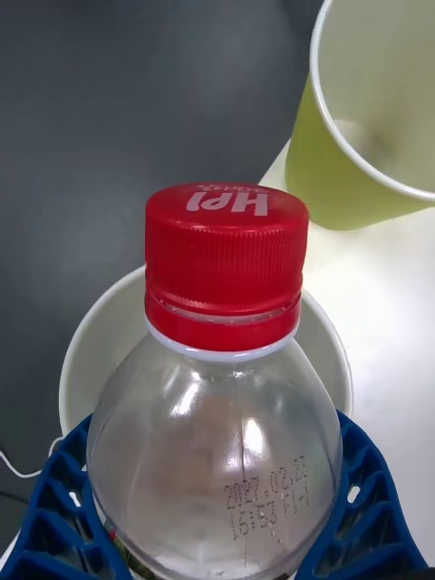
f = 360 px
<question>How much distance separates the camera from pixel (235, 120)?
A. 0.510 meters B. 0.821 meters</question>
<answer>A.</answer>
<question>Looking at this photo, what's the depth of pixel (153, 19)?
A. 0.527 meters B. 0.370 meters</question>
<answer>A.</answer>
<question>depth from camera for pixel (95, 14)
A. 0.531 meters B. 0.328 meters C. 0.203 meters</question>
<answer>A.</answer>
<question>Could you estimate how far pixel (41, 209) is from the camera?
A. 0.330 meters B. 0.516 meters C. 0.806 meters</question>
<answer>B.</answer>
